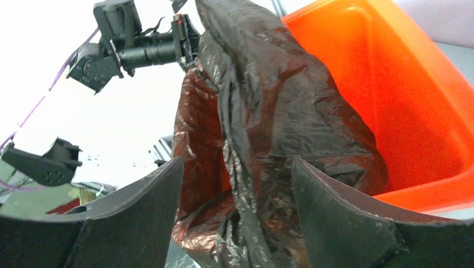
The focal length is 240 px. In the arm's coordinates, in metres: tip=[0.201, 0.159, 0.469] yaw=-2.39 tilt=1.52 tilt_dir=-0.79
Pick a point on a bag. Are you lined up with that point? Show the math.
Bag: at (265, 111)
Where the gripper would land if lowered straight down: (245, 169)
Error right in the picture ≈ 0.012 m
Error up in the picture ≈ 0.056 m
Picture right, in the arm's axes = (cos(yaw), sin(yaw)) = (cos(-2.39), sin(-2.39)) = (-0.731, -0.683)
Picture up, in the arm's axes = (-sin(yaw), cos(yaw)) = (0.683, -0.731)
Move = error right × picture right + error up × picture up = 0.012 × (-0.731, -0.683) + 0.056 × (0.683, -0.731) = (0.029, -0.049) m
Target = tip + move = (0.201, 0.159) + (0.029, -0.049) = (0.230, 0.110) m
Length of the move = √(0.029² + (-0.049)²) = 0.057 m
Lined up (within 0.02 m)? 0.057 ≥ 0.02, so no
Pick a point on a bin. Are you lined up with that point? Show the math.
Bin: at (407, 90)
Where the gripper would land if lowered straight down: (245, 169)
Error right in the picture ≈ 0.139 m
Error up in the picture ≈ 0.115 m
Picture right, in the arm's axes = (cos(yaw), sin(yaw)) = (cos(-2.39), sin(-2.39)) = (-0.731, -0.683)
Picture up, in the arm's axes = (-sin(yaw), cos(yaw)) = (0.683, -0.731)
Move = error right × picture right + error up × picture up = 0.139 × (-0.731, -0.683) + 0.115 × (0.683, -0.731) = (-0.023, -0.179) m
Target = tip + move = (0.201, 0.159) + (-0.023, -0.179) = (0.178, -0.020) m
Length of the move = √((-0.023)² + (-0.179)²) = 0.180 m
Lined up (within 0.02 m)? 0.180 ≥ 0.02, so no
